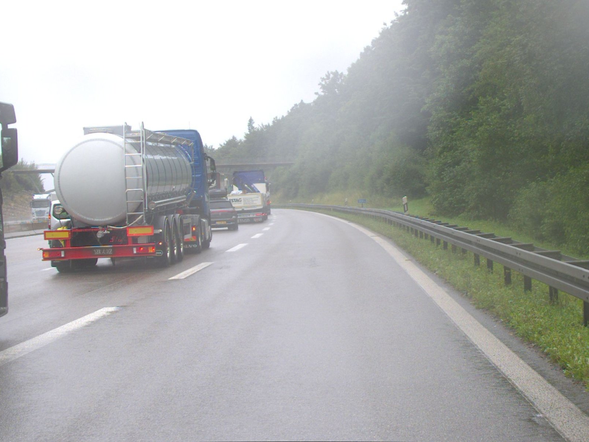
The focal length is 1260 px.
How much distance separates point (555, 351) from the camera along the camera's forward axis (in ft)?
37.3

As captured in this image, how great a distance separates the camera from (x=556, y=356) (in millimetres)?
11353

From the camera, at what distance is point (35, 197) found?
26771 millimetres

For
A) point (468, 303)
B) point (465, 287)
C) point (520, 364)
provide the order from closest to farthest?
point (520, 364), point (468, 303), point (465, 287)

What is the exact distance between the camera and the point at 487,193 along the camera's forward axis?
191 feet

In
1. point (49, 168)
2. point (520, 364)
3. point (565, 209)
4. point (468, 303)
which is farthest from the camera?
point (565, 209)

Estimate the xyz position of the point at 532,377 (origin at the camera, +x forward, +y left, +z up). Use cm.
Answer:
(1045, -197, -129)

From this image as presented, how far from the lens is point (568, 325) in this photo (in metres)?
12.3

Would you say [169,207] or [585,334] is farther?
[169,207]

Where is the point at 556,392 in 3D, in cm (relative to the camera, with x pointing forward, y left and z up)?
(964, -200, -130)

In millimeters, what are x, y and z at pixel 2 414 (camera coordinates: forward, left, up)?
(8903, 2060, -1359)

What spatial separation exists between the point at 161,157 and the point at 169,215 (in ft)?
7.06

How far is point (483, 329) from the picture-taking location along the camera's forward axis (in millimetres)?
14012

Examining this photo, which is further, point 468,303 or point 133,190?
point 133,190

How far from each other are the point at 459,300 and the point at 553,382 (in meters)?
7.46

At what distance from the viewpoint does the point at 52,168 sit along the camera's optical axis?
26.8 meters

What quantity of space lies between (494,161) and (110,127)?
33250 mm

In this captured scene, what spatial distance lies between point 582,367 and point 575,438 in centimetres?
223

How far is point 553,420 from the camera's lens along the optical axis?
8680mm

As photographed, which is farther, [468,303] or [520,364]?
[468,303]

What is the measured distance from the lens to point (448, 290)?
62.0 feet

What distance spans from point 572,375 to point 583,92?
28.2 metres

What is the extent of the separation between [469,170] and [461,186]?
6490 millimetres
